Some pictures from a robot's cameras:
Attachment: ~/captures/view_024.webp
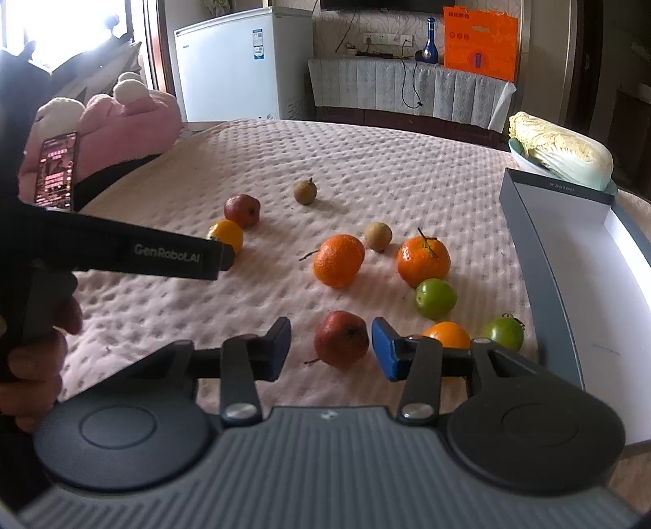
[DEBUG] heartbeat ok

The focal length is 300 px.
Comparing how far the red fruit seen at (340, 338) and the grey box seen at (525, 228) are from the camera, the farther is the grey box.
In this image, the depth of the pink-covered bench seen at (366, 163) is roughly 39.7cm.
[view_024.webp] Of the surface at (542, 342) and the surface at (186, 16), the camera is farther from the surface at (186, 16).
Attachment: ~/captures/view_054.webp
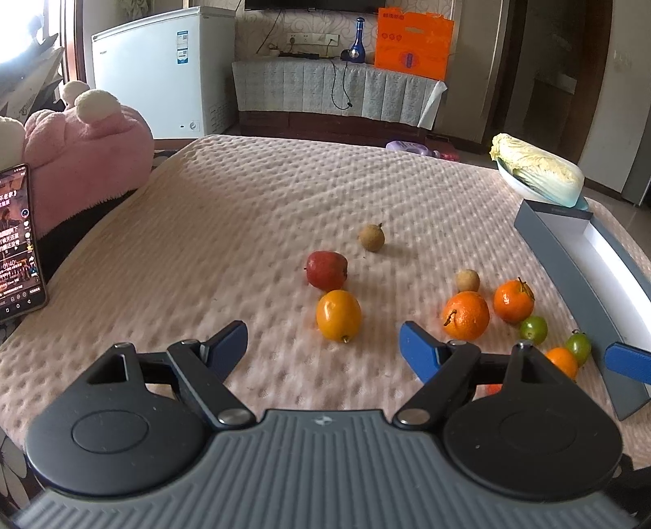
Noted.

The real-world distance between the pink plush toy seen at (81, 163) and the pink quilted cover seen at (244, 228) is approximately 21.7cm.
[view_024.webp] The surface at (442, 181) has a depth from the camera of 35.7cm.
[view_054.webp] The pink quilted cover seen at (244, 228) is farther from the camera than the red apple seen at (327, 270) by 7.3cm.
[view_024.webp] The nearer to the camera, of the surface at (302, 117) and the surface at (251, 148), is the surface at (251, 148).
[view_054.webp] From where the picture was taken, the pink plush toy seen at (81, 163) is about 25.1cm away.
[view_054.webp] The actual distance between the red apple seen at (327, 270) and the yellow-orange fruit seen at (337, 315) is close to 4.6cm.
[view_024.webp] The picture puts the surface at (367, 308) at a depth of 20.7cm.
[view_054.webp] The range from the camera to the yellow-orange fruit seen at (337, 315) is 20.6cm.
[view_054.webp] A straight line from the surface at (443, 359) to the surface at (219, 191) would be 34.5cm long.
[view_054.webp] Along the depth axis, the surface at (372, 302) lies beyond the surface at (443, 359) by 15.3cm.
